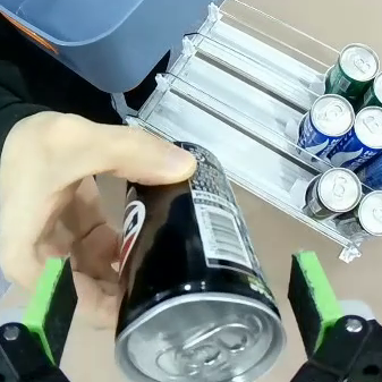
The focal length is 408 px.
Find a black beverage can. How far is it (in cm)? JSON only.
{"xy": [199, 279], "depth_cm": 10.8}
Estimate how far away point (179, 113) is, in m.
0.614
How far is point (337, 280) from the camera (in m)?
0.523
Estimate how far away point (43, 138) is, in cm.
18.9
